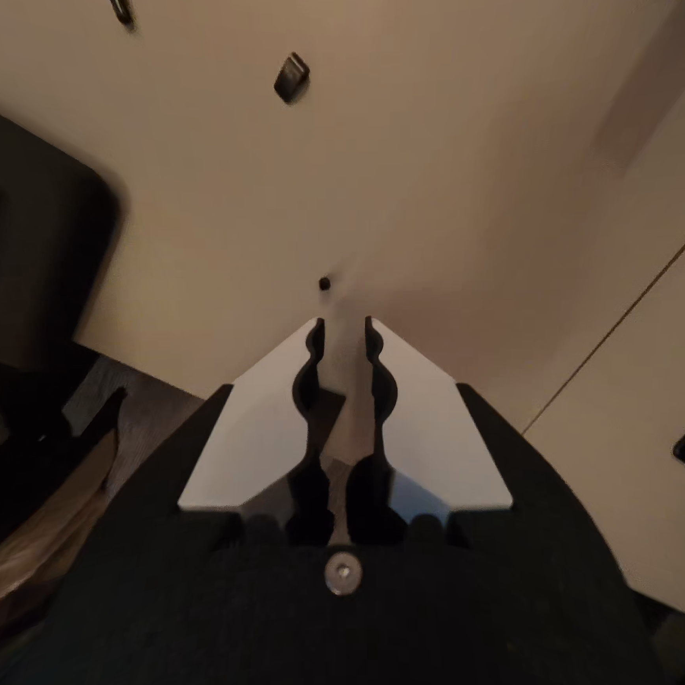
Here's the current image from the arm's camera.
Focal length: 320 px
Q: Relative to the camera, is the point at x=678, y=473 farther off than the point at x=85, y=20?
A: Yep.
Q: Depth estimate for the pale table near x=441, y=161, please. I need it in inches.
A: Around 6.0 inches.
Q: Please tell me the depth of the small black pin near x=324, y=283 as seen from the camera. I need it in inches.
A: Around 6.1 inches.
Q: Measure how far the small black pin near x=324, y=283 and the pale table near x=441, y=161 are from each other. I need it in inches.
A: Around 3.1 inches.
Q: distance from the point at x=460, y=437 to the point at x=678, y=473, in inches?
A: Around 10.6 inches.
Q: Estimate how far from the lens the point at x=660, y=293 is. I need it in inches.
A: Around 7.0 inches.
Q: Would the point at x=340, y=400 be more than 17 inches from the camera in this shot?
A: Nope.
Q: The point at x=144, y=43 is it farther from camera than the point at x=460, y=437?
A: Yep.
